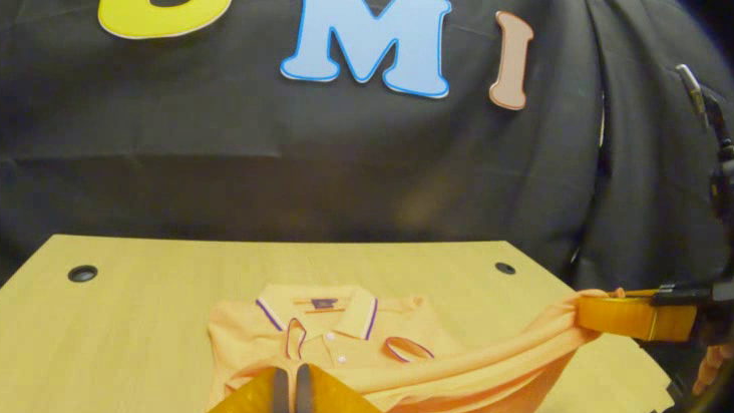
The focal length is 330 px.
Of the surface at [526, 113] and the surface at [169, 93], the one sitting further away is the surface at [526, 113].
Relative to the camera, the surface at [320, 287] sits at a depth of 496 millimeters.
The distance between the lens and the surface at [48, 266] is 343 millimeters.
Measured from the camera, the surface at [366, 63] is 619 millimeters away.
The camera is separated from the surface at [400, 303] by 484 millimeters.
